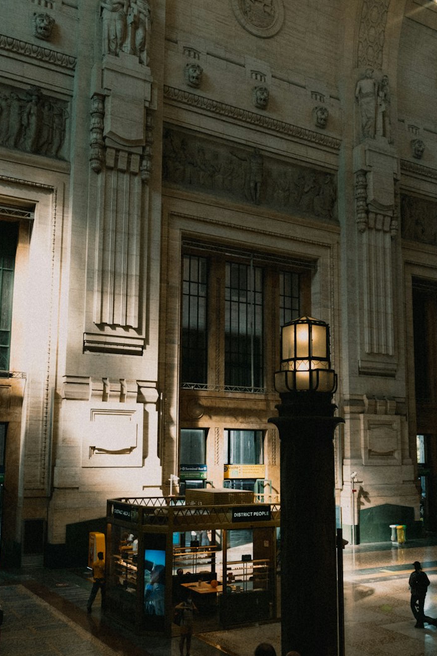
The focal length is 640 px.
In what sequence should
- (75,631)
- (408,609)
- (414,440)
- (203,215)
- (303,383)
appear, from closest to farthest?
(303,383) → (75,631) → (408,609) → (203,215) → (414,440)

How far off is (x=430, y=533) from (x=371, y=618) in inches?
595

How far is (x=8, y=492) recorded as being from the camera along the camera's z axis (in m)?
17.6

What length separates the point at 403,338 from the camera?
81.7 ft

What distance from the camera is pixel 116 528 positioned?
11899 mm

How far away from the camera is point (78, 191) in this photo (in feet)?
60.3

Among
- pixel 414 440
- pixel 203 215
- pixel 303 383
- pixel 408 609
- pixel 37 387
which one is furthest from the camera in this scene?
pixel 414 440

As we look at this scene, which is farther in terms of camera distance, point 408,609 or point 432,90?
point 432,90

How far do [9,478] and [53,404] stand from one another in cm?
263

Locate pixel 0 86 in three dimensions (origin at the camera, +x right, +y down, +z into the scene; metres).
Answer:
(-6.04, -6.65, 17.98)

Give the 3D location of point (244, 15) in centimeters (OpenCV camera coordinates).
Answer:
(88, -1068, 2252)

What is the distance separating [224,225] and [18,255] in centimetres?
665

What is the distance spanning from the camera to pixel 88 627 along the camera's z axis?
10732 millimetres

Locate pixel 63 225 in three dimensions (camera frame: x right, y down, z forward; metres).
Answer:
(-4.40, -2.90, 18.25)

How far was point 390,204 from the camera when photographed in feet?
79.8

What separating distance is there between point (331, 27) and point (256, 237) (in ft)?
30.0

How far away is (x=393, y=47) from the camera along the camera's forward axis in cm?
2576

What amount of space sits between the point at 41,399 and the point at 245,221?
29.6 ft

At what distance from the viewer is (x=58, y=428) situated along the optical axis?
1705 cm

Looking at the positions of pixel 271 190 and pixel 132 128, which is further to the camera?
pixel 271 190

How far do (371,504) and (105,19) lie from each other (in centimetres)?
1765

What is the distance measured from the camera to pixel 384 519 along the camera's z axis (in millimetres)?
22401

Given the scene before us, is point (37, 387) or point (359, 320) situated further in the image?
point (359, 320)
